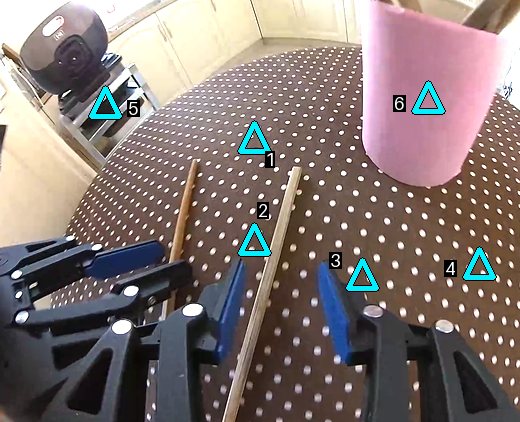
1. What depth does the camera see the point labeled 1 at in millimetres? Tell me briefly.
It's roughly 190mm from the lens.
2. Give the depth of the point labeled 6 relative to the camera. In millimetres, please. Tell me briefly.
Depth: 83mm.
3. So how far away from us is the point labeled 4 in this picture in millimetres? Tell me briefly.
Estimated at 95mm.
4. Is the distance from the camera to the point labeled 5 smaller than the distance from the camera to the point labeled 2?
no
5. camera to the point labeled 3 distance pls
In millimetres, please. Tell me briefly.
Its depth is about 118mm.
